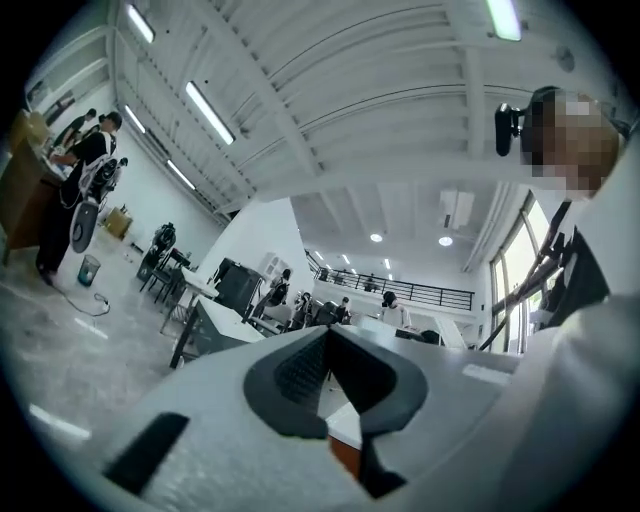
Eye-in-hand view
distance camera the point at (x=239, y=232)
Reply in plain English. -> The range from the camera to the point at (x=239, y=232) is 280 centimetres.
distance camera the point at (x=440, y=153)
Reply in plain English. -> The range from the camera to the point at (x=440, y=153) is 119 centimetres.
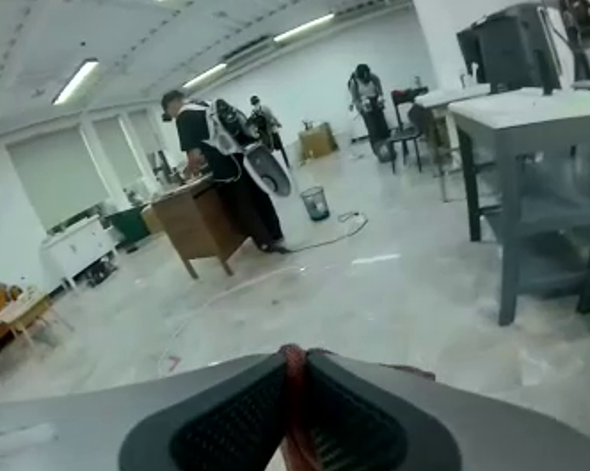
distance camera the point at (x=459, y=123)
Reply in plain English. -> The range from the camera to the point at (x=459, y=123) is 105 centimetres.
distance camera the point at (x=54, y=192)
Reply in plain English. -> The range from the camera to the point at (x=54, y=192) is 424 centimetres.
